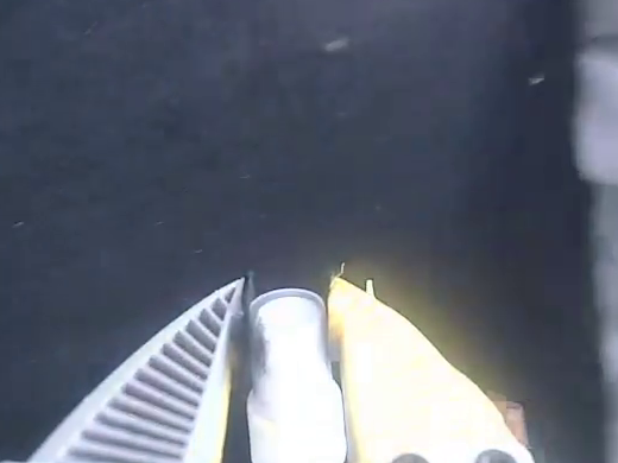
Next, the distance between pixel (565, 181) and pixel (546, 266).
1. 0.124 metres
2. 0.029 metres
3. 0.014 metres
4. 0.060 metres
4.
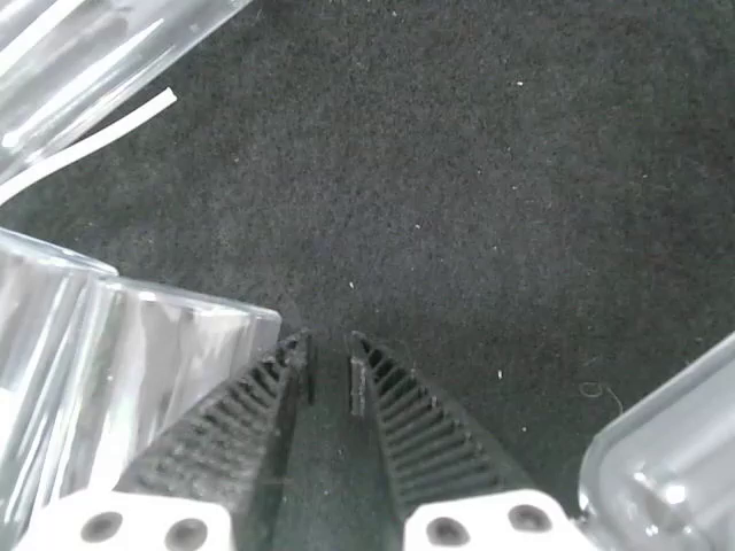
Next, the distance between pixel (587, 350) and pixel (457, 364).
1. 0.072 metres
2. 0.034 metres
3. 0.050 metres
2.
